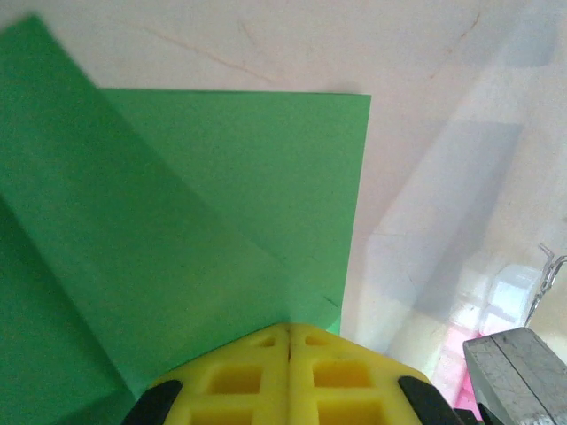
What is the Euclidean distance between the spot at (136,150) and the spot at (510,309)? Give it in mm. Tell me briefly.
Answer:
Roughly 290 mm.
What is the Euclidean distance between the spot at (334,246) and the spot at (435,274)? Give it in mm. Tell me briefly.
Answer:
Roughly 92 mm.
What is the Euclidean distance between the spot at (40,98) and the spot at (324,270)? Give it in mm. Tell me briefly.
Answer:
Roughly 73 mm.
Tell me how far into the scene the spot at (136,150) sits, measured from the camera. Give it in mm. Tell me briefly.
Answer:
51 mm.
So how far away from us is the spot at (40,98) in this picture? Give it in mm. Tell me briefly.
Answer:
That's 42 mm.
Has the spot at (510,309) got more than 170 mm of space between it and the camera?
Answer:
Yes.
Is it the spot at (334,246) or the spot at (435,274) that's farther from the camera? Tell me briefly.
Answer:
The farther one is the spot at (435,274).
